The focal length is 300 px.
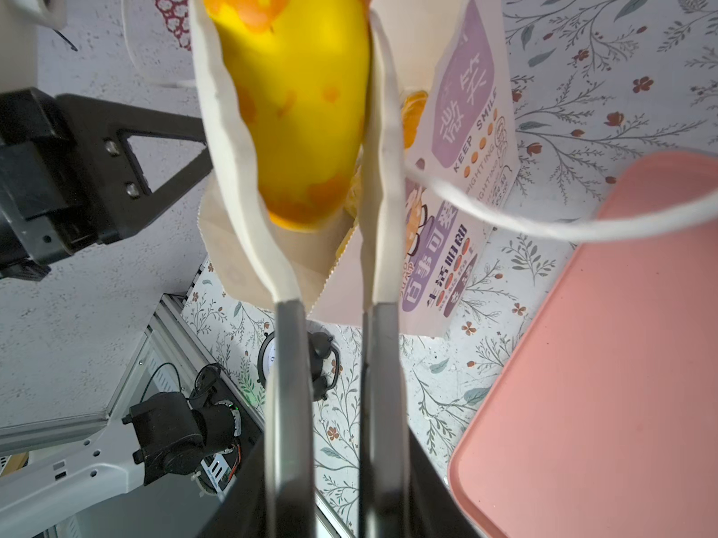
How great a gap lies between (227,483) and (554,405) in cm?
45.3

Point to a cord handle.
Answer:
[563, 229]

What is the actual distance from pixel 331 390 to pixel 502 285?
248 mm

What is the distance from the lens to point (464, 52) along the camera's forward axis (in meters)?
0.17

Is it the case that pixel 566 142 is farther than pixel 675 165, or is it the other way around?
pixel 566 142

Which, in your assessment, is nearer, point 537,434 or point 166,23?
point 537,434

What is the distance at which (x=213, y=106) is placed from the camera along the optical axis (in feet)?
0.24

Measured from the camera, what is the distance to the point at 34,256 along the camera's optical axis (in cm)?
12.2

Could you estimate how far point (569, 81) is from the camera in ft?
1.18

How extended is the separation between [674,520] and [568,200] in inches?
10.55

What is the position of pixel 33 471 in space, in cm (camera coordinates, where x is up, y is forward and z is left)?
(-18.7, 27.9, 32.1)

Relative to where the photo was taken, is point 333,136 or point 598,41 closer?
point 333,136

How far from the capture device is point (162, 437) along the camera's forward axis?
1.109 feet

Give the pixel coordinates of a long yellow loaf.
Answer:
(298, 117)

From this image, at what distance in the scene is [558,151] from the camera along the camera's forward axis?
1.152 ft

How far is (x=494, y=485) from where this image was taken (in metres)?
0.31

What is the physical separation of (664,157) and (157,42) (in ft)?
2.15

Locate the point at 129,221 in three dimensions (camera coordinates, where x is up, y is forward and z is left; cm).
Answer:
(2.4, 15.2, 12.3)

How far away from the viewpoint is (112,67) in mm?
405
